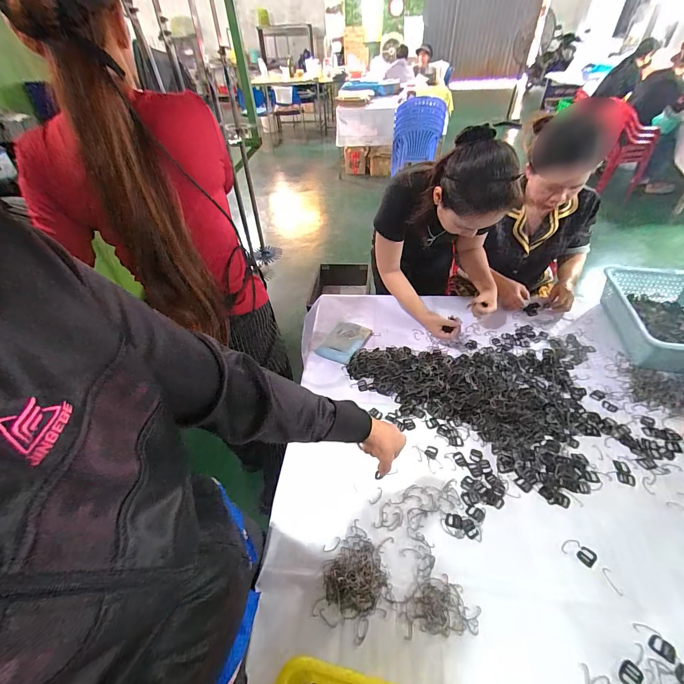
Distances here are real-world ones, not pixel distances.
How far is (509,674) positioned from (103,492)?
0.65 meters

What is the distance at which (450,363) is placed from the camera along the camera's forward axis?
97.0 cm

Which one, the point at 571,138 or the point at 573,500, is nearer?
the point at 573,500

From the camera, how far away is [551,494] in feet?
2.30

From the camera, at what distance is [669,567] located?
60.0cm

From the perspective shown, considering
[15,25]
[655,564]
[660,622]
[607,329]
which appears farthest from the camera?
[607,329]

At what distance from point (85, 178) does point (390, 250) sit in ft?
2.49

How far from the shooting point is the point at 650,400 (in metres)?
0.87

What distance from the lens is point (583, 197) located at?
45.33 inches

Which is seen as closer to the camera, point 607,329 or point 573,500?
point 573,500

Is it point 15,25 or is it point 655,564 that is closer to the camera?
point 15,25

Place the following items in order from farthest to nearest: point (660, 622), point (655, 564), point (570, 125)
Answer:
point (570, 125) > point (655, 564) > point (660, 622)

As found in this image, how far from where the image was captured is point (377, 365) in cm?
95.8

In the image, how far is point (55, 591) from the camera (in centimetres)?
18.0

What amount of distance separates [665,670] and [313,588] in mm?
558

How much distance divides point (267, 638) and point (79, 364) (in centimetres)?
60.1

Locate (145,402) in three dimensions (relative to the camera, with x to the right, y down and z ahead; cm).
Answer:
(-14.6, 4.5, 24.5)

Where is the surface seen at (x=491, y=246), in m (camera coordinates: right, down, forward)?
(0.570, -0.364, 1.262)

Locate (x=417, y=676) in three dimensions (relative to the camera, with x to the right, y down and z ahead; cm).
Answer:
(11.7, 51.8, 51.2)

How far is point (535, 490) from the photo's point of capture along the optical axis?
2.326 feet

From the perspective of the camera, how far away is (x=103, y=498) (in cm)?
21.5

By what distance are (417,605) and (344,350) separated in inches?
24.65

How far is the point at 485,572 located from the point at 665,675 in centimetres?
26.5
